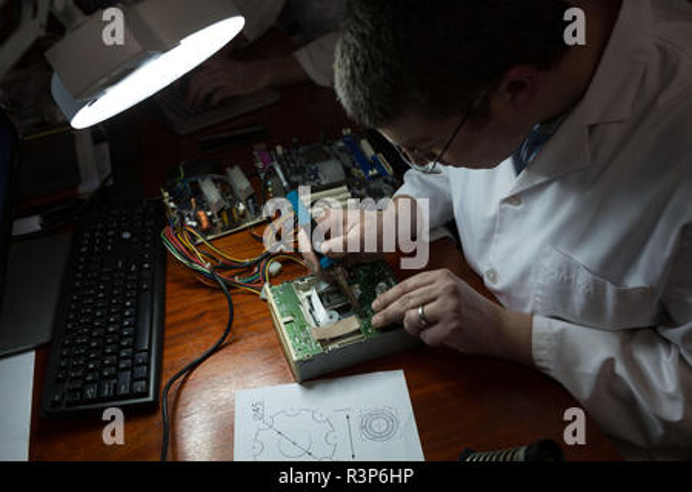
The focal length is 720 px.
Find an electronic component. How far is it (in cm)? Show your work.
Location: (332, 322)
Edge pixels: (276, 329), (400, 326)
Size in pixels = sqrt((400 - 276)**2 + (329 - 326)**2) = 124 px
Actual size ~ 15.2 cm
Depth = focal length * actual size / size in pixels = 720 * 15.2 / 124 = 88.3 cm
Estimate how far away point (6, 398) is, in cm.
86.7
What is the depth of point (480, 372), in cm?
86.6
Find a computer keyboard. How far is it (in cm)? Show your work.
Location: (109, 314)
Edge pixels: (89, 409), (131, 205)
Size in pixels = sqrt((131 - 89)**2 + (409 - 205)**2) = 208 px
Actual size ~ 26.7 cm
Depth = focal length * actual size / size in pixels = 720 * 26.7 / 208 = 92.4 cm
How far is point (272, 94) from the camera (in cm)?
131.5
